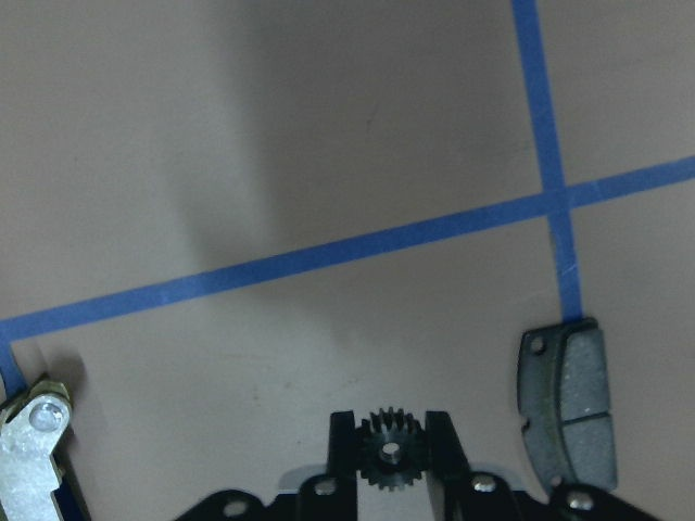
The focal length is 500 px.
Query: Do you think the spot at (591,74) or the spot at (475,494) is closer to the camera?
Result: the spot at (475,494)
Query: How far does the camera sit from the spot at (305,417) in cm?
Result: roughly 21.3cm
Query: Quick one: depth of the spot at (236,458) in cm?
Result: roughly 21.3cm
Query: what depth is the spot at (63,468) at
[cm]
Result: roughly 20.4cm
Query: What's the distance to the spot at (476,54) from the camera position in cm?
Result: roughly 18.8cm
